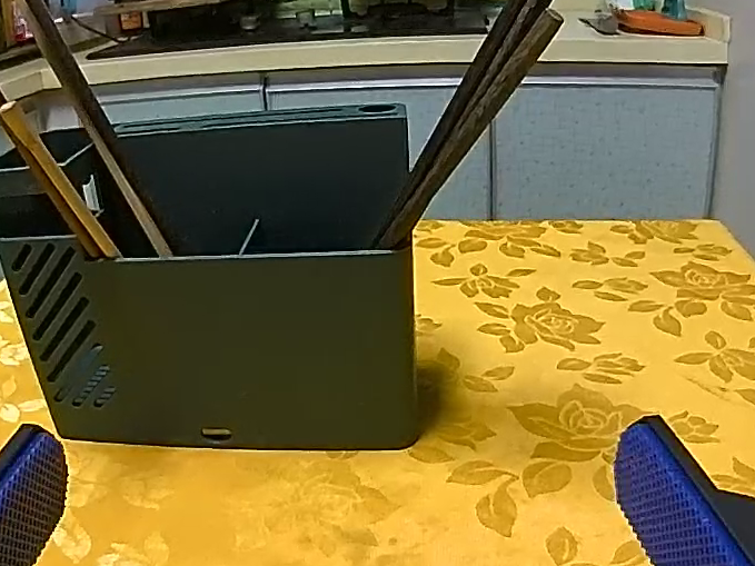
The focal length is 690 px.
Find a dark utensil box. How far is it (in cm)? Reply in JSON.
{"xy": [275, 337], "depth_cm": 32.1}
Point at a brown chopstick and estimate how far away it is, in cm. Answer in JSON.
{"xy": [534, 41], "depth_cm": 23.1}
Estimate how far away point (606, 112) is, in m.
1.011
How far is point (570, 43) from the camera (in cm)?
98.1
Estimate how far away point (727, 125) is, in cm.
94.8
